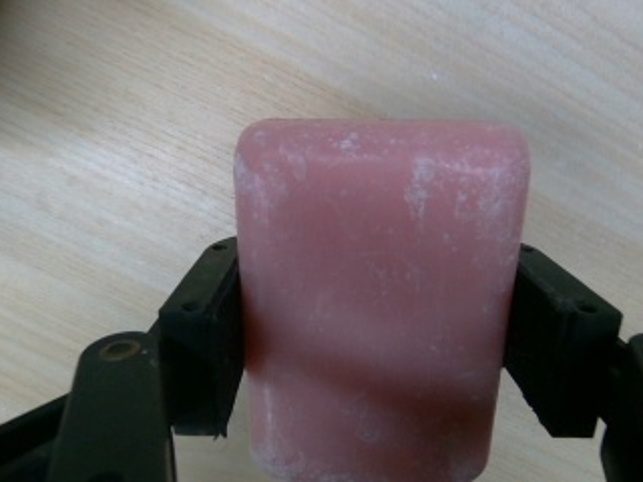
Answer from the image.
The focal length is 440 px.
Prompt: Between point (278,77) and point (479,77), how far is it? (Unit: mm) Just the number.
Response: 56

Prompt: how far between point (336,374) and point (199,290)
(Unit: mm) Just the number.
Response: 29

Prompt: Which is nearer to the camera, would you say: point (37,352) or point (278,77)?
Response: point (278,77)

Prompt: Could you tell me how far apart point (199,115) and point (37,352) really are? (Unit: mm) Just the number.
Response: 103

